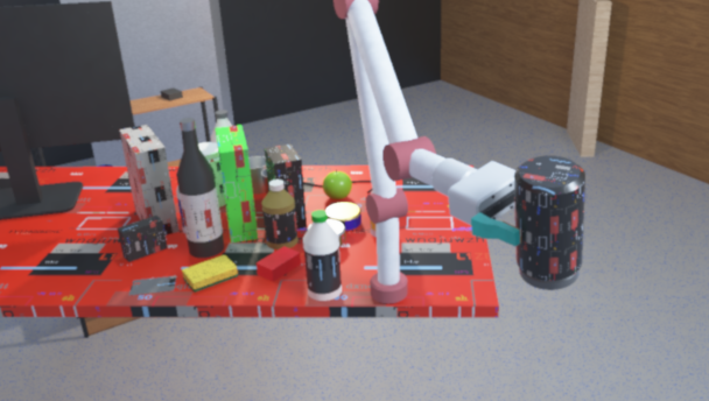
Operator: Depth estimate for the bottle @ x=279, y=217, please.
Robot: 1.48 metres
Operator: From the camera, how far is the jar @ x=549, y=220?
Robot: 0.77 metres
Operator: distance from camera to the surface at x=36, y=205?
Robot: 1.74 metres
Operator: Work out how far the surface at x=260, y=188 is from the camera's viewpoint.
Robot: 1.76 metres
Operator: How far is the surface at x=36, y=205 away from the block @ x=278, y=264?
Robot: 0.72 metres
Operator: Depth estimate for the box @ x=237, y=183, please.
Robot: 1.49 metres
